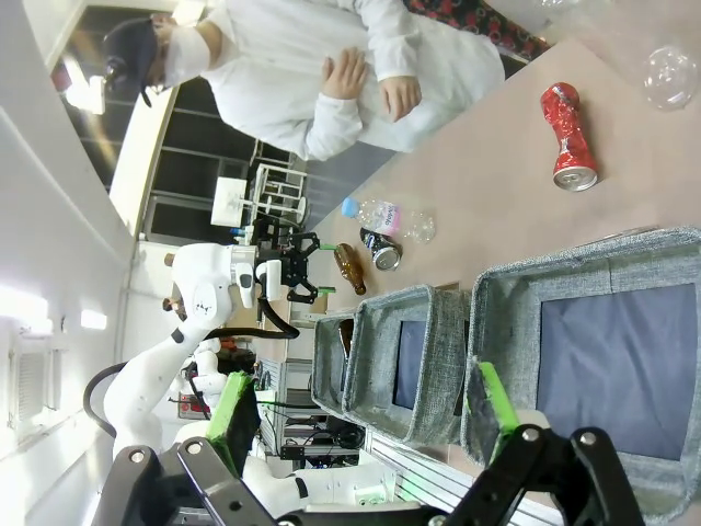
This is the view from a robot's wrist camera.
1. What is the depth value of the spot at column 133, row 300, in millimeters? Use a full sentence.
From where the picture was taken, the spot at column 133, row 300 is about 4920 millimeters away.
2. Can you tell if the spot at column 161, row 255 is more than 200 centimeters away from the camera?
yes
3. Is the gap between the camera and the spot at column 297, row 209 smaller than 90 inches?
no
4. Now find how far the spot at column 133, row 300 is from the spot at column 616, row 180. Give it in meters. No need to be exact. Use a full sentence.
The segment joining the spot at column 616, row 180 and the spot at column 133, row 300 has a length of 5.64 meters.
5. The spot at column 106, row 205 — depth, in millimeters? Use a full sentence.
The spot at column 106, row 205 has a depth from the camera of 3622 millimeters.
